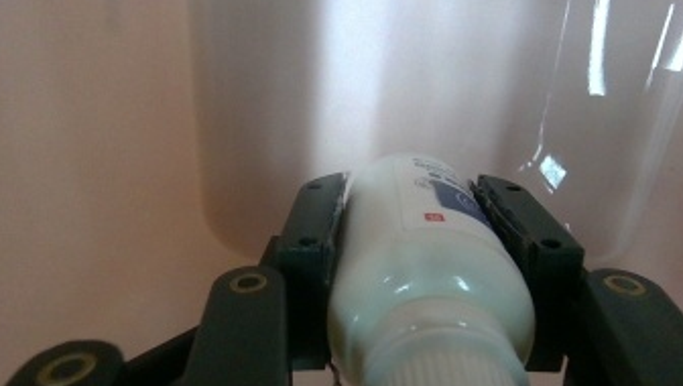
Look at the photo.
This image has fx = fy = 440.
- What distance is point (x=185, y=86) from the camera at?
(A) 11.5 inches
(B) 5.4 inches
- (B) 5.4 inches
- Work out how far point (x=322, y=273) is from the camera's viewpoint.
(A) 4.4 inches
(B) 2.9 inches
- (B) 2.9 inches
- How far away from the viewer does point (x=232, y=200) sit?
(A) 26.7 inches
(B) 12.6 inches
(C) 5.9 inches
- (C) 5.9 inches
